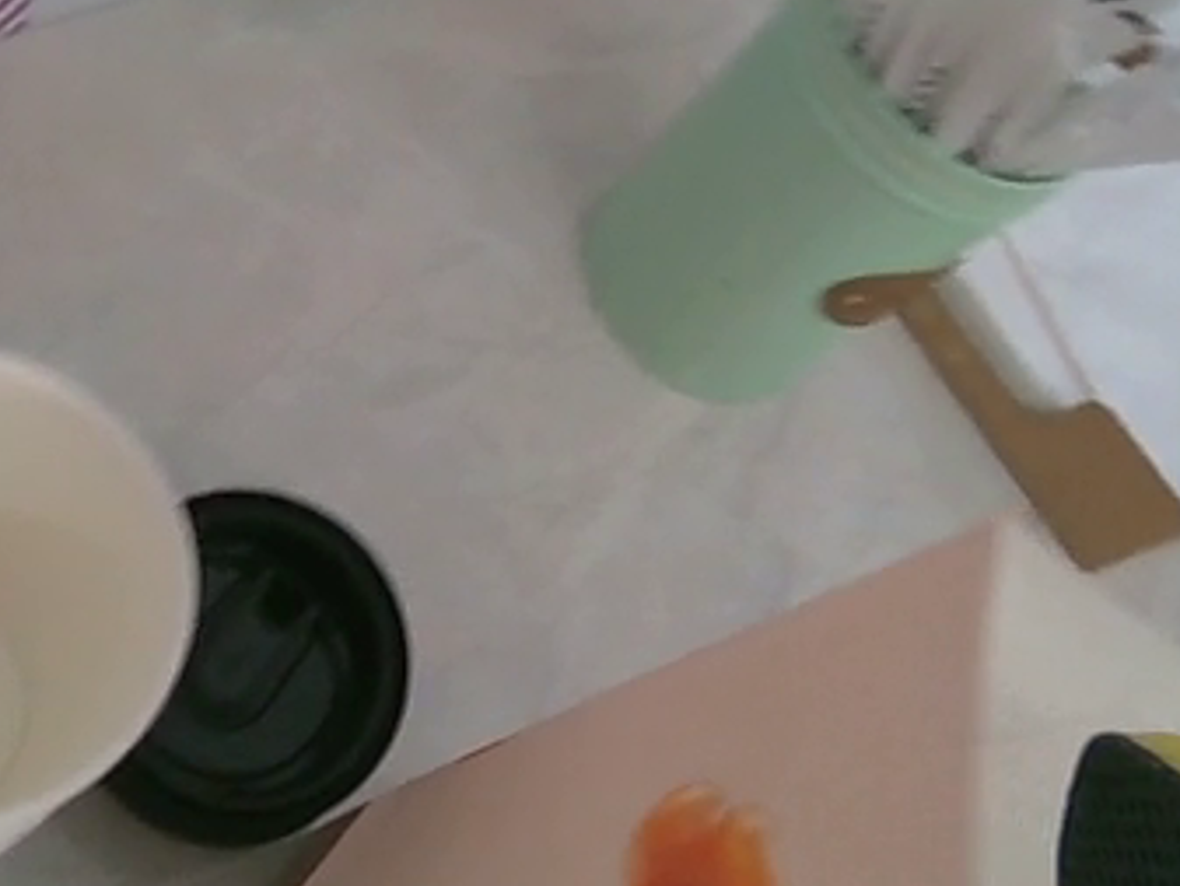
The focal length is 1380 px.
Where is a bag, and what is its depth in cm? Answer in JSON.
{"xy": [653, 884], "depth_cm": 20.7}
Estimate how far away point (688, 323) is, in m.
0.50
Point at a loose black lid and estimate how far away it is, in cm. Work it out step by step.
Position in the image: (271, 667)
Endpoints: (225, 850), (324, 514)
Size in the image = √((324 − 225)² + (850 − 514)²) = 350 px
True size ≈ 9.2 cm
Depth = focal length × true size / size in the image = 1380 × 9.2 / 350 = 36.3 cm
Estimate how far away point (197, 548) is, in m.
0.39
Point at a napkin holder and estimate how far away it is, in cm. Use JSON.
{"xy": [1097, 481], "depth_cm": 54.4}
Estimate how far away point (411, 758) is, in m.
0.42
